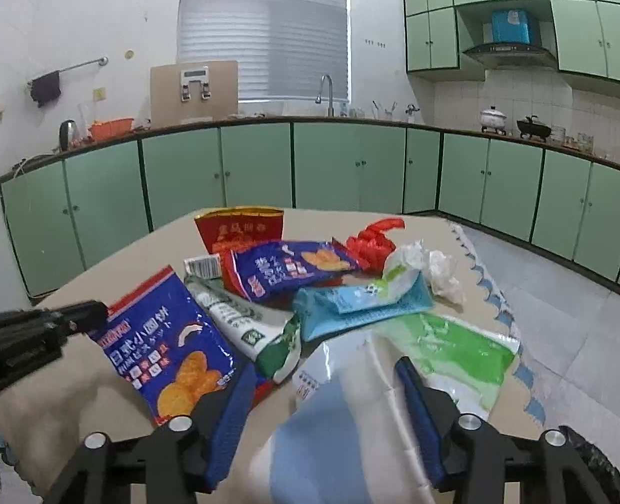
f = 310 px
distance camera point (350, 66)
2.299 m
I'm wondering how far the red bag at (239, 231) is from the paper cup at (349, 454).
0.268 m
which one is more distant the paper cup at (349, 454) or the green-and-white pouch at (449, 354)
The green-and-white pouch
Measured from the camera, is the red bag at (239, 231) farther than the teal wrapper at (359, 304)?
Yes
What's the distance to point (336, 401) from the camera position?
0.109 m
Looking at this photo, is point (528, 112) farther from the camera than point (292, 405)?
Yes
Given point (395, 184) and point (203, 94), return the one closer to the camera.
Point (203, 94)
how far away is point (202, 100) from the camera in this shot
1.618 m
